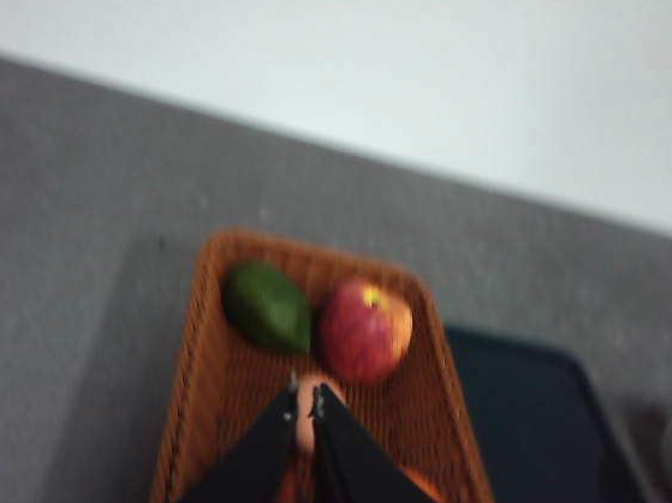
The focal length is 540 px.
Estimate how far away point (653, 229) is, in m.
0.880
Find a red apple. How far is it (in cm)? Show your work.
Pixel: (367, 329)
Endpoints: (344, 379), (383, 288)
Size in the image = √((383 − 344)² + (379 − 288)²) = 99 px
Real size ≈ 7.7 cm
Distance = focal length × real size ÷ size in the image = 540 × 7.7 ÷ 99 = 42.0 cm
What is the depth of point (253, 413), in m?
0.387
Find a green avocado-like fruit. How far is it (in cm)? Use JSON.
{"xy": [268, 305], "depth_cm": 39.9}
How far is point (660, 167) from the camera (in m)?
0.799
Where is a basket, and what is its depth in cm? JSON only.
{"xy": [218, 393], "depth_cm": 37.9}
